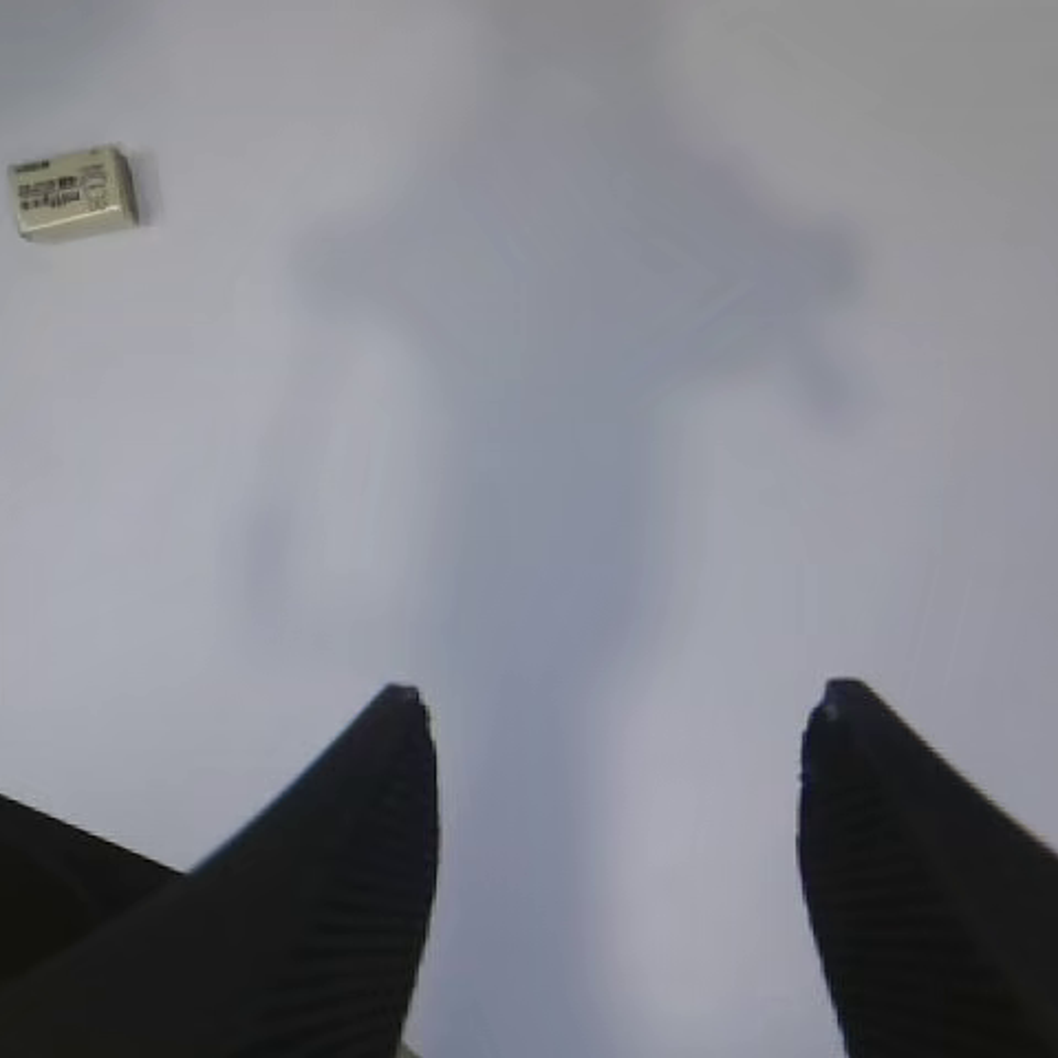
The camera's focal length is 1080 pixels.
Q: Width of the eraser please. I need it in cm.
A: 2.4 centimeters
Q: How far from the camera would you say the eraser is? I need it in cm.
A: 32.7 centimeters
